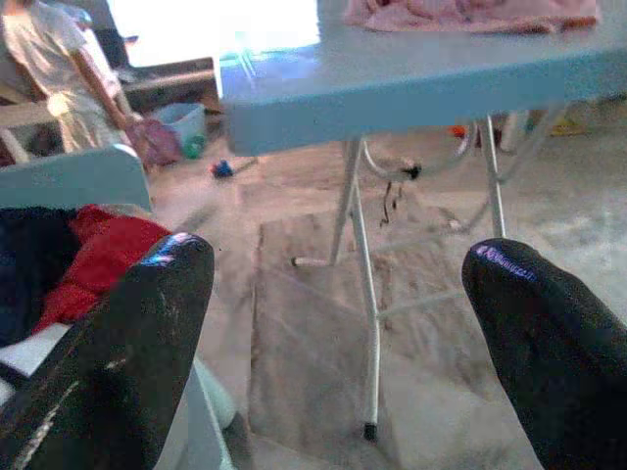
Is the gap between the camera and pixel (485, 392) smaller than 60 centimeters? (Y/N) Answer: N.
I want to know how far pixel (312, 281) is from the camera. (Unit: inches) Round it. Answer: 45 inches.
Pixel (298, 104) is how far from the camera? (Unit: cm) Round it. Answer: 28 centimeters.
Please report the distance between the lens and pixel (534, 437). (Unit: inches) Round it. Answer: 3 inches.
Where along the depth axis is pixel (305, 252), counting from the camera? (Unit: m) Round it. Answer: 1.26 meters.
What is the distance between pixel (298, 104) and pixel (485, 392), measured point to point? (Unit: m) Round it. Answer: 0.80 meters.
